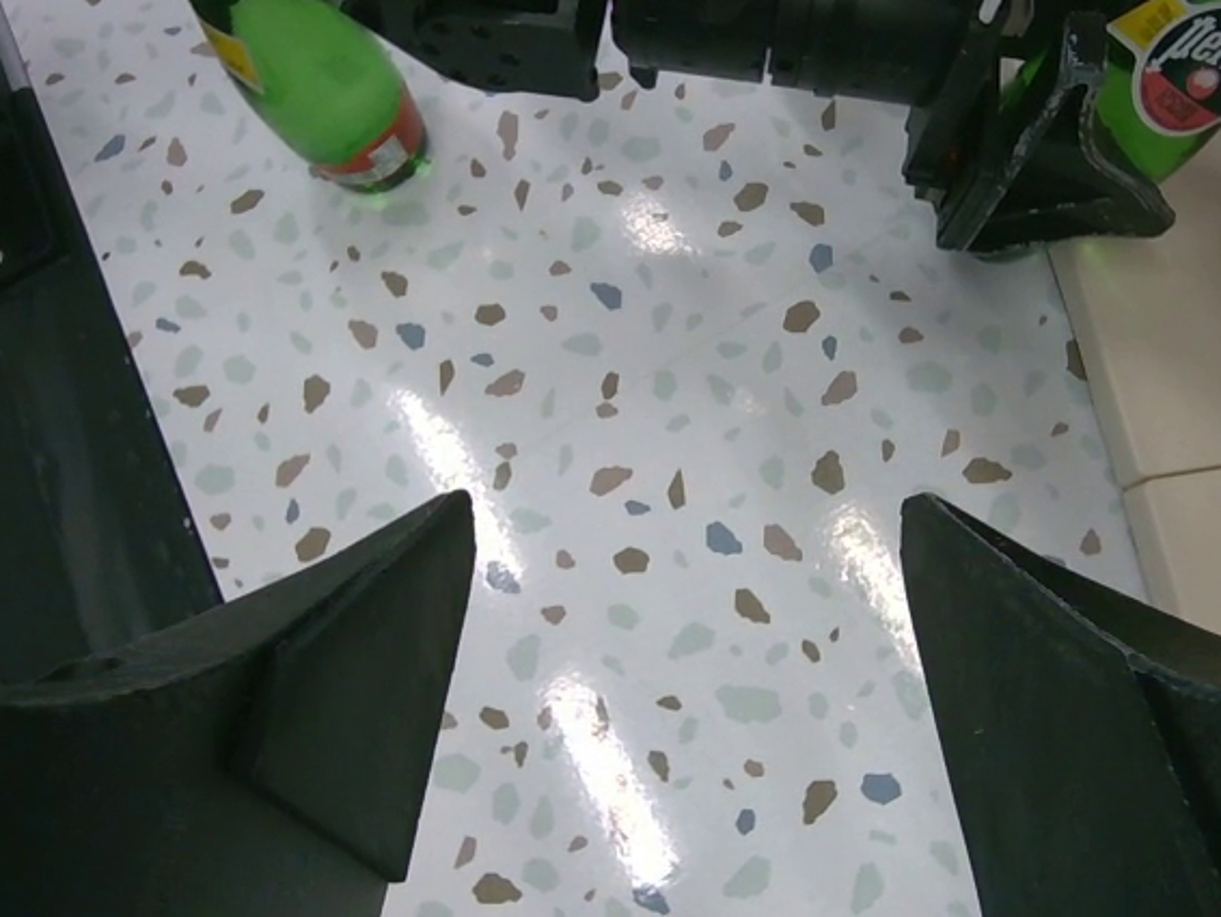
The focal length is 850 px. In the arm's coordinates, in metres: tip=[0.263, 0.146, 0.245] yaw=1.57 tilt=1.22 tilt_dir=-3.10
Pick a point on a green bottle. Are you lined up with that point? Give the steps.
Green bottle: pixel (1200, 44)
Spot straight below the gripper: (753, 630)
Error right in the image ≈ 0.151 m
Error up in the image ≈ 0.163 m
Image right, in the arm's axes = (cos(yaw), sin(yaw)) = (cos(1.57), sin(1.57)) = (0.001, 1.000)
Image up, in the arm's axes = (-sin(yaw), cos(yaw)) = (-1.000, 0.001)
Move = error right · image right + error up · image up = 0.151 · (0.001, 1.000) + 0.163 · (-1.000, 0.001) = (-0.163, 0.151) m
Target = tip + move = (0.263, 0.146) + (-0.163, 0.151) = (0.100, 0.297) m
Distance to move = √((-0.163)² + 0.151²) = 0.222 m
Lined up (within 0.02 m)? 0.222 ≥ 0.02, so no
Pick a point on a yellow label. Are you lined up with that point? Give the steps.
Yellow label: pixel (1137, 26)
Spot straight below the gripper: (753, 630)
Error right in the image ≈ 0.133 m
Error up in the image ≈ 0.170 m
Image right, in the arm's axes = (cos(yaw), sin(yaw)) = (cos(1.57), sin(1.57)) = (0.001, 1.000)
Image up, in the arm's axes = (-sin(yaw), cos(yaw)) = (-1.000, 0.001)
Move = error right · image right + error up · image up = 0.133 · (0.001, 1.000) + 0.170 · (-1.000, 0.001) = (-0.170, 0.133) m
Target = tip + move = (0.263, 0.146) + (-0.170, 0.133) = (0.093, 0.279) m
Distance to move = √((-0.170)² + 0.133²) = 0.216 m
Lined up (within 0.02 m)? 0.216 ≥ 0.02, so no
